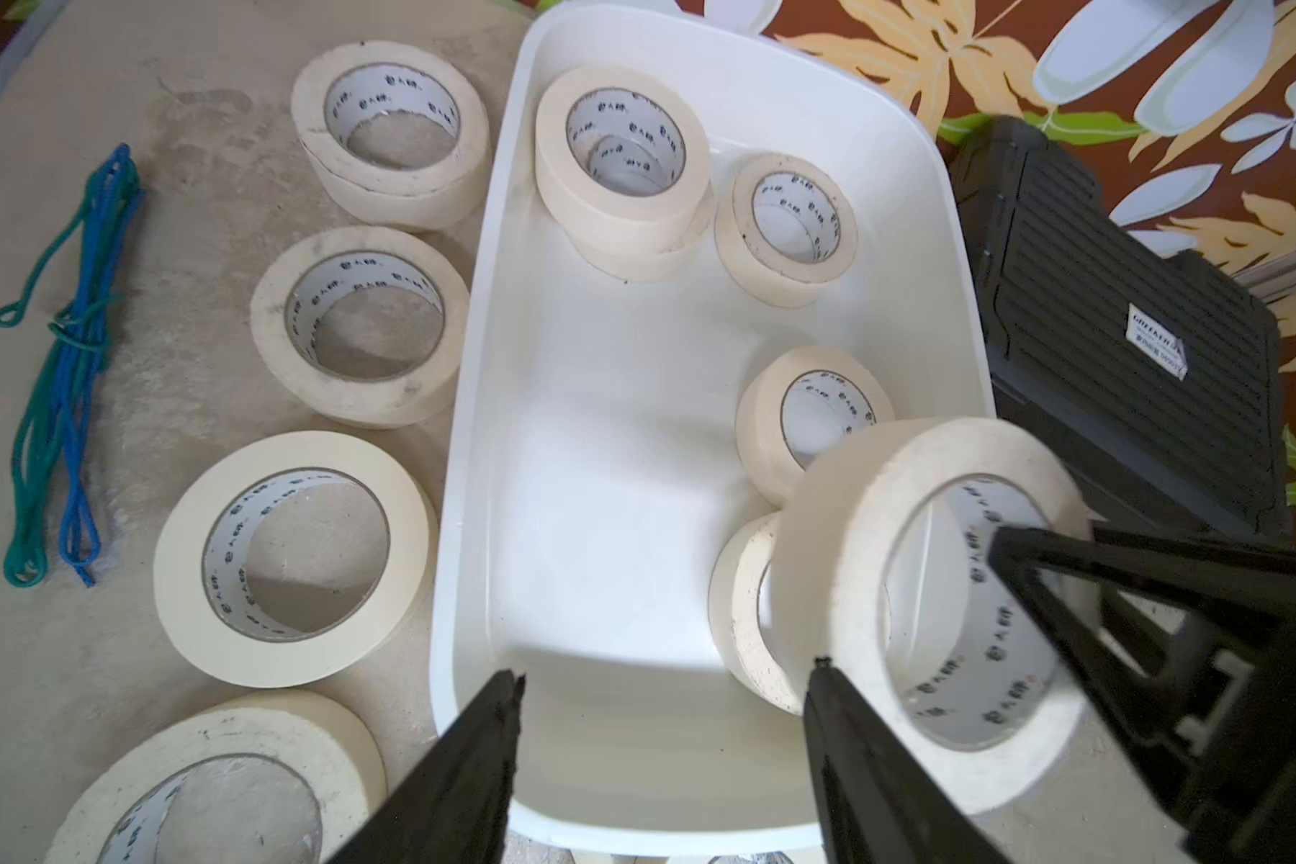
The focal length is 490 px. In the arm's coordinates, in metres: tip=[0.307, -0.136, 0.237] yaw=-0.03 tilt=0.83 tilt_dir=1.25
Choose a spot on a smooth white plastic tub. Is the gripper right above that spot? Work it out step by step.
Smooth white plastic tub: pixel (600, 496)
Going straight down, the gripper lands at: (567, 628)
Offset right in the image ≈ 0.017 m
Offset up in the image ≈ 0.077 m
Image right, in the arm's axes = (cos(yaw), sin(yaw)) = (cos(-0.03), sin(-0.03)) = (1.000, -0.030)
Image up, in the arm's axes = (-sin(yaw), cos(yaw)) = (0.030, 1.000)
Move = offset right × image right + offset up × image up = 0.017 × (1.000, -0.030) + 0.077 × (0.030, 1.000) = (0.019, 0.076) m
New position = tip + move = (0.307, -0.136) + (0.019, 0.076) = (0.326, -0.060) m
Distance to move = √(0.019² + 0.076²) = 0.078 m
Lined up (within 0.02 m)? 0.078 ≥ 0.02, so no
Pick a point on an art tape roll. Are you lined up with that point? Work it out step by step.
Art tape roll: pixel (254, 652)
Going straight down, the gripper lands at: (567, 628)
Offset right in the image ≈ -0.148 m
Offset up in the image ≈ -0.005 m
Image right, in the arm's axes = (cos(yaw), sin(yaw)) = (cos(-0.03), sin(-0.03)) = (1.000, -0.030)
Image up, in the arm's axes = (-sin(yaw), cos(yaw)) = (0.030, 1.000)
Move = offset right × image right + offset up × image up = -0.148 × (1.000, -0.030) + (-0.005) × (0.030, 1.000) = (-0.148, -0.001) m
New position = tip + move = (0.307, -0.136) + (-0.148, -0.001) = (0.159, -0.137) m
Distance to move = √((-0.148)² + (-0.001)²) = 0.148 m
Lined up (within 0.02 m)? 0.148 ≥ 0.02, so no
